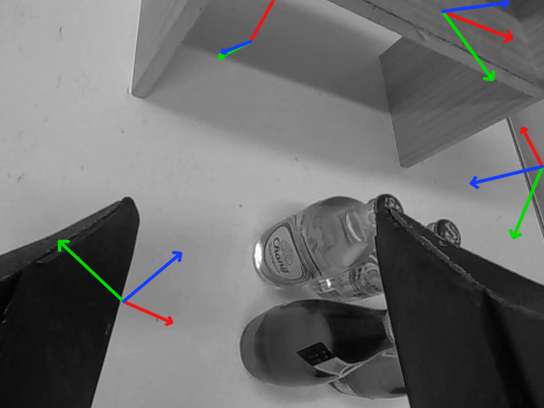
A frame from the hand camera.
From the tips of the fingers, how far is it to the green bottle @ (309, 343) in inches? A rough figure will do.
approximately 9 inches
